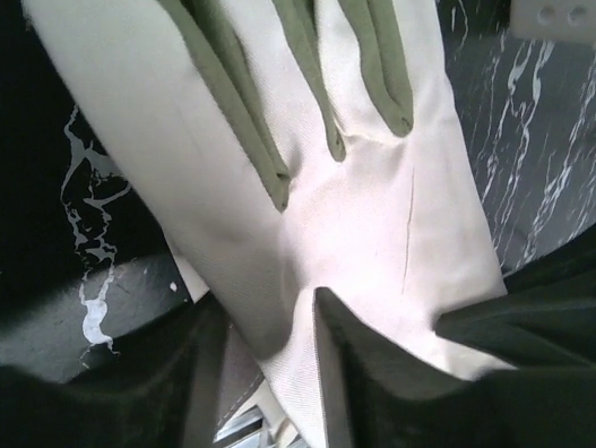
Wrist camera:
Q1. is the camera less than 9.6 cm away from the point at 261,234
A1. no

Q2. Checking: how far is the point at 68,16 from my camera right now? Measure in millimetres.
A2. 98 mm

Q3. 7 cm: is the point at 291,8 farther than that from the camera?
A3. yes

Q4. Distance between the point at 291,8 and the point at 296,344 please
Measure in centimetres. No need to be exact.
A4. 11 cm

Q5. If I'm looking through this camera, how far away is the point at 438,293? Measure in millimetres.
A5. 228 mm

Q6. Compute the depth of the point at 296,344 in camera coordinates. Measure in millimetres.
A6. 151 mm

